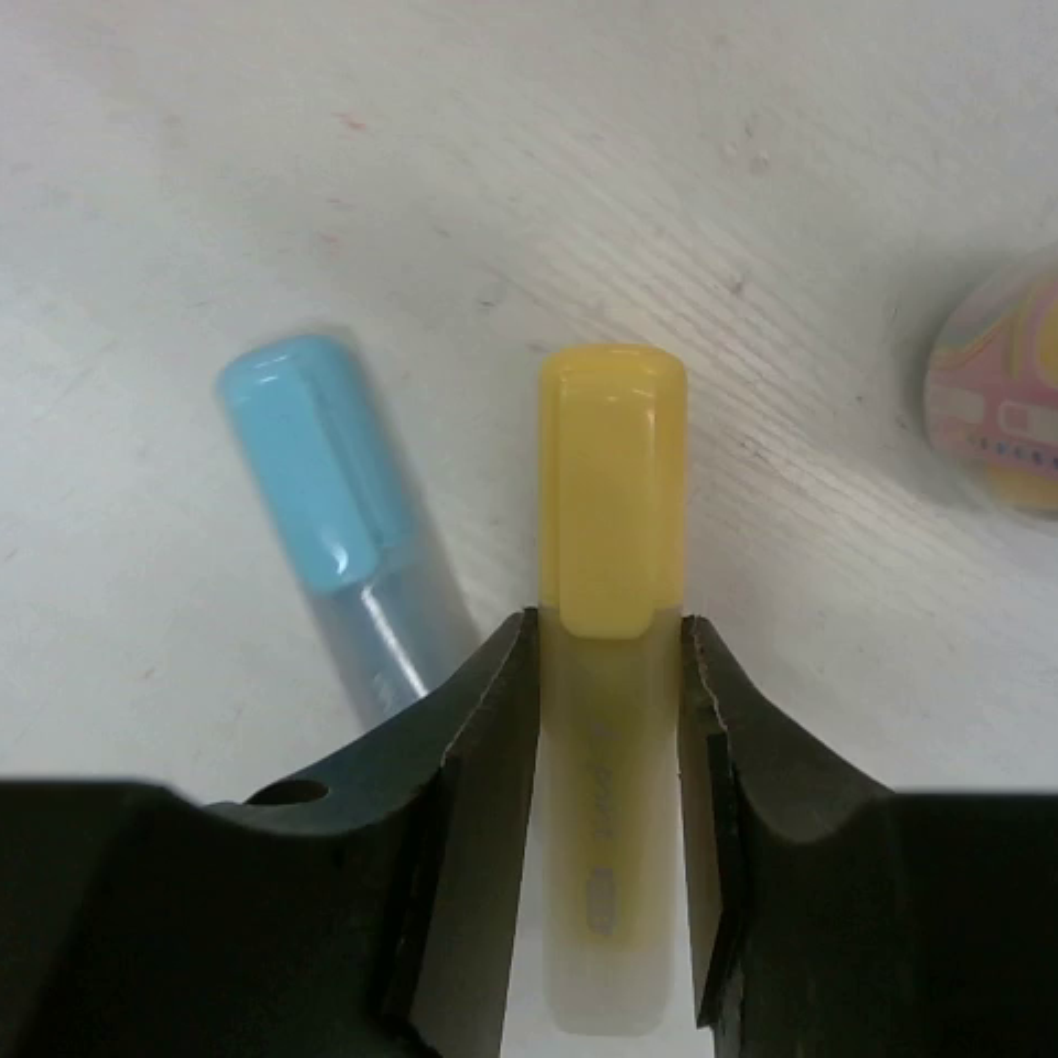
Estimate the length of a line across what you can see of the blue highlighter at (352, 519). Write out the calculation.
Actual span ≈ 2.5 cm
Edges: (286, 550), (413, 493)
Span in the image = √((413 - 286)² + (550 - 493)²) = 139 px
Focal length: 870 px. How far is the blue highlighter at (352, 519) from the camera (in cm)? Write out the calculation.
Distance from the camera = focal length · actual span / span in the image = 870 · 2.5 / 139 = 15.6 cm
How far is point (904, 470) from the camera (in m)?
0.173
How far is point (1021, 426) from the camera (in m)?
0.128
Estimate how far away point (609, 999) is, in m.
0.167
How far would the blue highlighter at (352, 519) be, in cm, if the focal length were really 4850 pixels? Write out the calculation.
Distance from the camera = focal length · actual span / span in the image = 4850 · 2.5 / 139 = 87.2 cm
